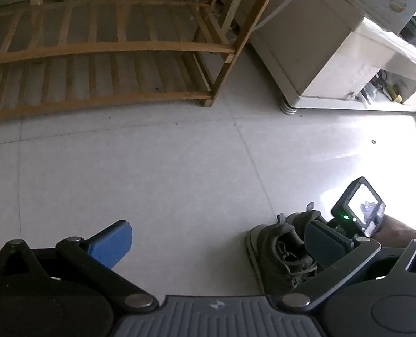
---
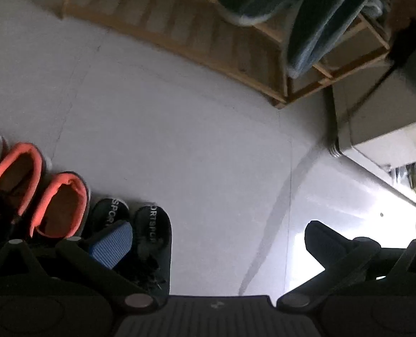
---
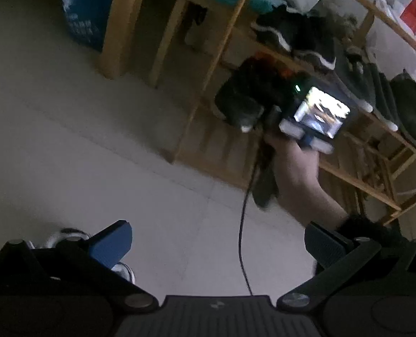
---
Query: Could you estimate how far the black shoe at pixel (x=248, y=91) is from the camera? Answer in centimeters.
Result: 55.1 cm
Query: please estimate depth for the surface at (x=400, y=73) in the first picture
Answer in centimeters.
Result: 81.8 cm
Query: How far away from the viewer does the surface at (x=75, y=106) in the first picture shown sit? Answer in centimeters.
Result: 61.8 cm
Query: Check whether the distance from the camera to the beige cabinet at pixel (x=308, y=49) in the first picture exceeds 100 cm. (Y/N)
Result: N
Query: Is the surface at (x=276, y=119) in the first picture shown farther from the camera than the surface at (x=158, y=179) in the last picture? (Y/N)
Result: Y
